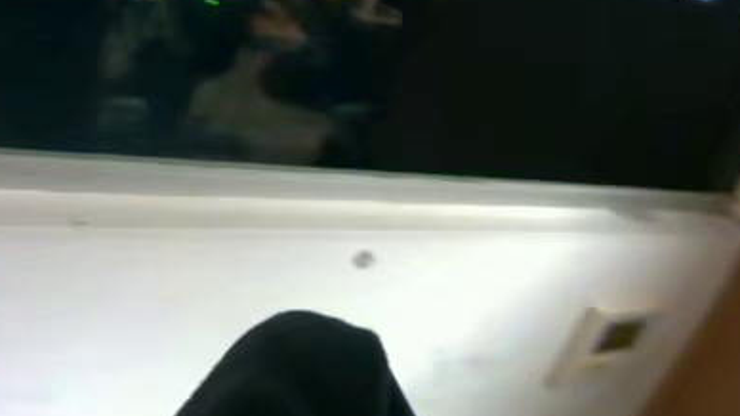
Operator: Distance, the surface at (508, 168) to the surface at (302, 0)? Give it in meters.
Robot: Approximately 0.298 m.
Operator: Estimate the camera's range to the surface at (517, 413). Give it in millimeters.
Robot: 826 mm, roughly.
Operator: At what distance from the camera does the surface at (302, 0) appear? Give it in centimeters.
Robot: Estimated at 46.4 cm.
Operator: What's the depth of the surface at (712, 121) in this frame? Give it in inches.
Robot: 29.4 in from the camera.
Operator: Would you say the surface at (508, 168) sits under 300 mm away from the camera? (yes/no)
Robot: no
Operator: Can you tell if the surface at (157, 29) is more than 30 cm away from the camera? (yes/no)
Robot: yes
